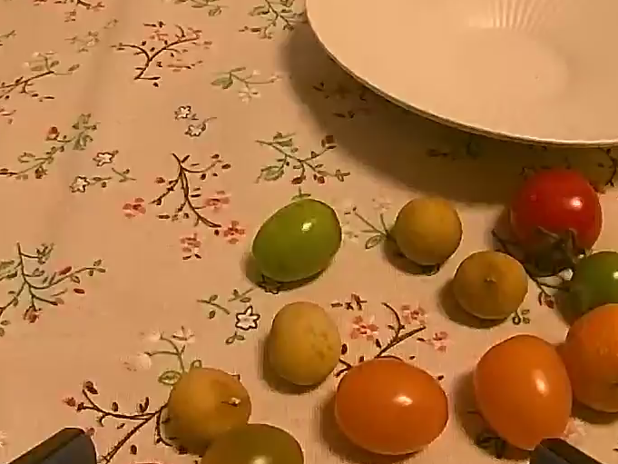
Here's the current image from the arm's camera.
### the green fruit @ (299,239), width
0.035 metres

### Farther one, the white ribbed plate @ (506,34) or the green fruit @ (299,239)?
The white ribbed plate

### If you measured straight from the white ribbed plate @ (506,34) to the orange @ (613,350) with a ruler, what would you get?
0.227 metres

